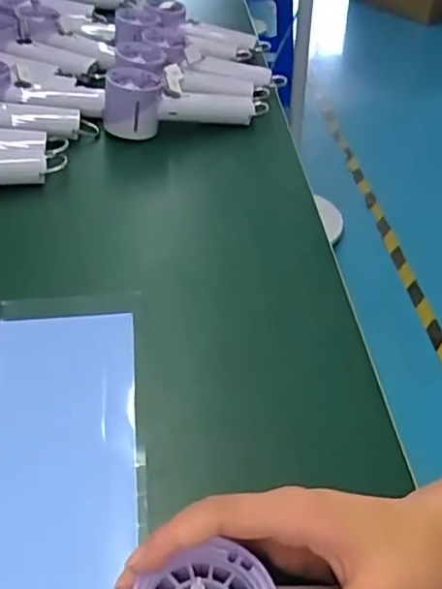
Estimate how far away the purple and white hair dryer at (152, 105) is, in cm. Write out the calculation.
Edge pixels: (104, 93), (268, 110)
Real size: about 19.7 cm
Size in the image = sqrt((268 - 104)^2 + (110 - 93)^2) = 165 px
Focal length: about 600 px
Distance from the camera = focal length * real size / size in the image = 600 * 19.7 / 165 = 71.6 cm
